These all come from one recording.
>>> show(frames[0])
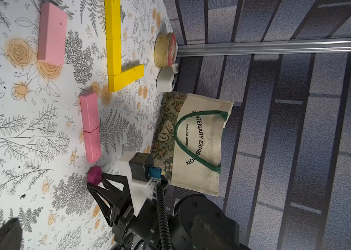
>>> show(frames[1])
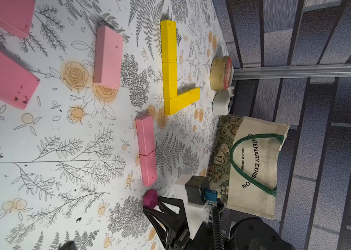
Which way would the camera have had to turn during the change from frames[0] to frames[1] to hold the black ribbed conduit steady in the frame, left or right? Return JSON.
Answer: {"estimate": "right"}
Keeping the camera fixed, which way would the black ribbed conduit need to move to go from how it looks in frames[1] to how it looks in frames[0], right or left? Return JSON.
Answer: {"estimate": "left"}
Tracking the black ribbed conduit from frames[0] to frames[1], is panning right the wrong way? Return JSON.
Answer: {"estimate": "no"}
